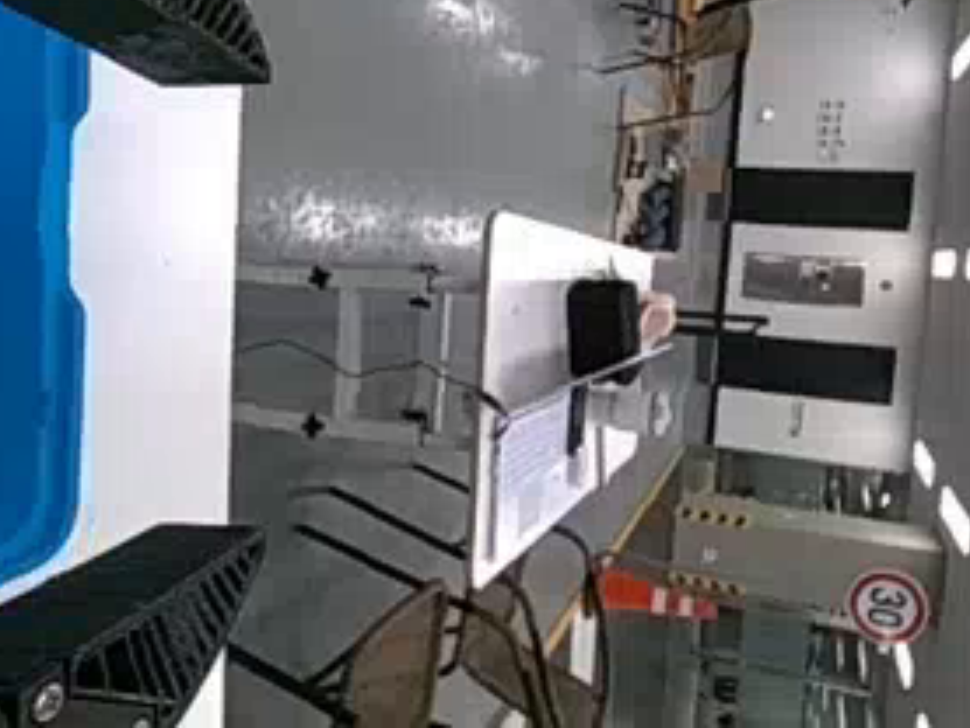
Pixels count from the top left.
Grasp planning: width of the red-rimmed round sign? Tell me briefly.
The red-rimmed round sign: about 1.5 ft.

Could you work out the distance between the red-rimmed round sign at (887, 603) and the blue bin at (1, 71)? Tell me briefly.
Looks like 16.4 ft.

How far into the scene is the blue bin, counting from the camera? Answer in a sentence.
I'd say 1.1 ft.

